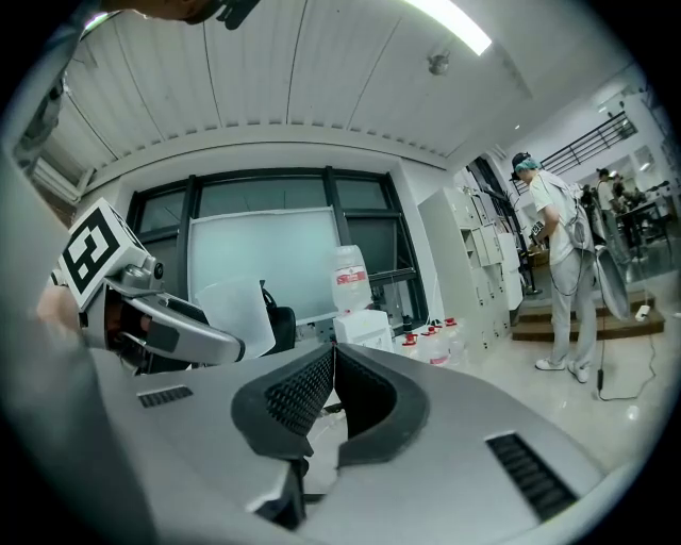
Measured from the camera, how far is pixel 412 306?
2.028 metres

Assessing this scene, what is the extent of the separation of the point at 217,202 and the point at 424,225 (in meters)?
2.385

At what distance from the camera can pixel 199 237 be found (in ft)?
4.335

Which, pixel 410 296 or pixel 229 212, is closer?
pixel 229 212

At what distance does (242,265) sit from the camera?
4.641ft

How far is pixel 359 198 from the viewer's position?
6.676ft

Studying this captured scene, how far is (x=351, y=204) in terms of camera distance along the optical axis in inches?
77.65

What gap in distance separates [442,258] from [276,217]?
71.69 inches

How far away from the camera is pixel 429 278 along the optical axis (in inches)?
68.89

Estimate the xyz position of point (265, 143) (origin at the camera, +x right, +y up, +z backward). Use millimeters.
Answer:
(-767, 1296, -1339)

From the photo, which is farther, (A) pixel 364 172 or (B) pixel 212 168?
(A) pixel 364 172

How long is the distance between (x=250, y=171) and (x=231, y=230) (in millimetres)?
725

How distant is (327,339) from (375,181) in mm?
2223

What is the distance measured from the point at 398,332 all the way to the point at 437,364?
610 mm

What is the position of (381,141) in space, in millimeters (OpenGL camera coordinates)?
(556, 1669, -1763)

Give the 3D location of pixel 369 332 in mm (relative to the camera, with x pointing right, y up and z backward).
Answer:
(186, -398, -934)

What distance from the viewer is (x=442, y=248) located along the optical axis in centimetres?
153.7

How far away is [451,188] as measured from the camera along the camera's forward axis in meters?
1.446

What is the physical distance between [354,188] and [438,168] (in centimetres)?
159.5

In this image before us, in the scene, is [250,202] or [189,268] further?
[250,202]

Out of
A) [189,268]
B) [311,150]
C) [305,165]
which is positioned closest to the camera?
[189,268]

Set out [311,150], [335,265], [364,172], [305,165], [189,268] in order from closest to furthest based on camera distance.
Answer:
[335,265]
[189,268]
[311,150]
[305,165]
[364,172]

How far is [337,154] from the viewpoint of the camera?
5.358ft
